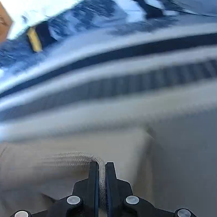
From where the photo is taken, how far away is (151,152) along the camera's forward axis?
273mm

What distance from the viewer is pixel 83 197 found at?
3.20 inches

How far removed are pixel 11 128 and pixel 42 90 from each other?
6.60 inches

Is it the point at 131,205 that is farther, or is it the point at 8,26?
the point at 8,26

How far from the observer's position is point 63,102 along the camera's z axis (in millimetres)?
454

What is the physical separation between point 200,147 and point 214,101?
0.367 feet

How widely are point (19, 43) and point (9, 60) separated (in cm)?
15.6

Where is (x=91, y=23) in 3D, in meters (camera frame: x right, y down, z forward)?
(-0.081, -0.454, 0.817)

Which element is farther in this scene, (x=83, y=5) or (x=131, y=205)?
(x=83, y=5)

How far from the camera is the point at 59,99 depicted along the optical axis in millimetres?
475

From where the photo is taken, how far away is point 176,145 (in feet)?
0.870

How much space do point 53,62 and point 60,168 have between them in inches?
25.74

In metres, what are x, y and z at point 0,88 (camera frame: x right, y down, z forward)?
(-0.598, -0.126, 0.799)

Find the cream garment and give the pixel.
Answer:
[47,161]

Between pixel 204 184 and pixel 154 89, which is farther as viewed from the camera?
pixel 154 89

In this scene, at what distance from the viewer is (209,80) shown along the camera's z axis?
0.336 metres

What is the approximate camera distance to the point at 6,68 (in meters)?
1.012

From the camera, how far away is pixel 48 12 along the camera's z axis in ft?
3.638
